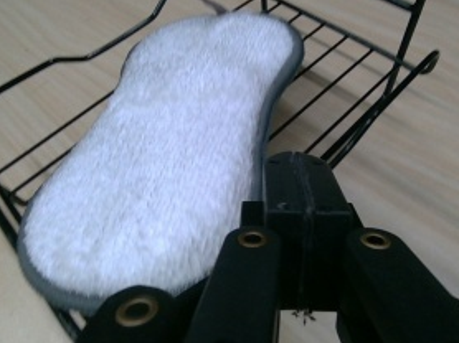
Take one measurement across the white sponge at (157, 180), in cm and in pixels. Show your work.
True size ≈ 15.2 cm
Endpoints: (73, 307), (268, 16)
Size in the image = √((268 − 73)² + (307 − 16)²) = 350 px
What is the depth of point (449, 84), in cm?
22.6
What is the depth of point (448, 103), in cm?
21.8
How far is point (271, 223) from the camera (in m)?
0.077
